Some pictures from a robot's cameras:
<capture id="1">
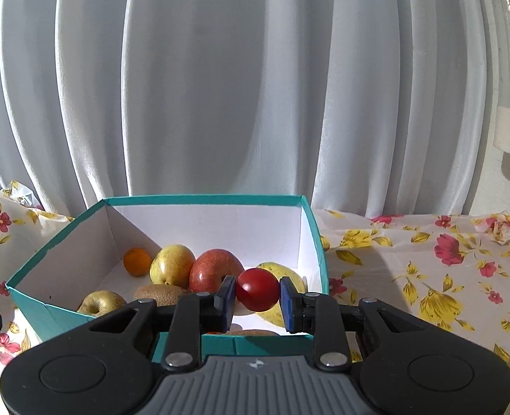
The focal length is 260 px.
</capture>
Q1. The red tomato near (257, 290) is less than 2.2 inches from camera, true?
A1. No.

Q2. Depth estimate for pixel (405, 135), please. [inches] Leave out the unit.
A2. 16.8

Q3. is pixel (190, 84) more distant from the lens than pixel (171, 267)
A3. Yes.

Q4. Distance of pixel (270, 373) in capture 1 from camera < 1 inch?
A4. No.

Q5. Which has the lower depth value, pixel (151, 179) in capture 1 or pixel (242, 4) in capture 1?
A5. pixel (242, 4) in capture 1

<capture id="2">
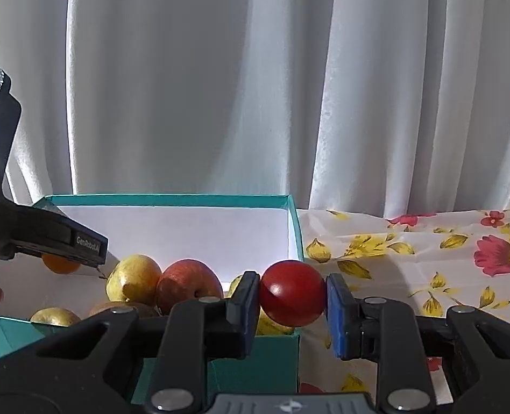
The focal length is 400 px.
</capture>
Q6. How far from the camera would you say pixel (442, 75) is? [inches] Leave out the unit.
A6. 19.5

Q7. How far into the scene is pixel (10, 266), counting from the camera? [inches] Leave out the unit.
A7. 14.0

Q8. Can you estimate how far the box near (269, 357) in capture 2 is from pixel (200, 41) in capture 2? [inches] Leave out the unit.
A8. 15.7

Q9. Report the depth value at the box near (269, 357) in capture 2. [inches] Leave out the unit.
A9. 9.0

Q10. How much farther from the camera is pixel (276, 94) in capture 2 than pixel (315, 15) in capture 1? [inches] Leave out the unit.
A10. 6.6

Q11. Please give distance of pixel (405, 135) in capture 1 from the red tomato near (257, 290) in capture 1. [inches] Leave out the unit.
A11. 17.7

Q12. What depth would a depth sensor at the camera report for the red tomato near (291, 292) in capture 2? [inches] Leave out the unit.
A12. 5.2

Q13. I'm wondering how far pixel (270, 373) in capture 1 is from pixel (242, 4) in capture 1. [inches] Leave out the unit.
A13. 18.4

